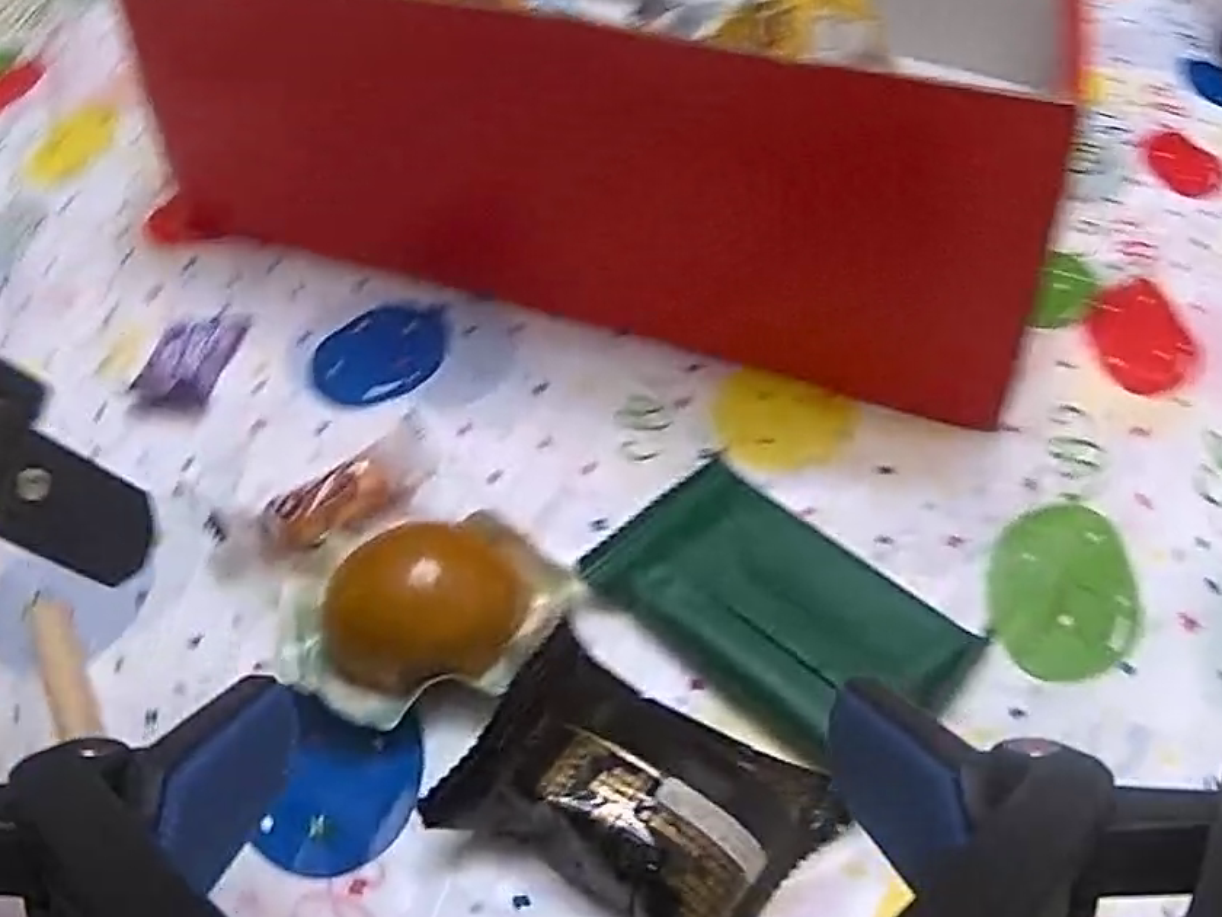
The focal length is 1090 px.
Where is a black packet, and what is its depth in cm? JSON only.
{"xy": [664, 820], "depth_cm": 19.6}
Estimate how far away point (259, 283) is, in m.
0.348
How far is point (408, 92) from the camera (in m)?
0.278
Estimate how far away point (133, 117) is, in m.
0.427
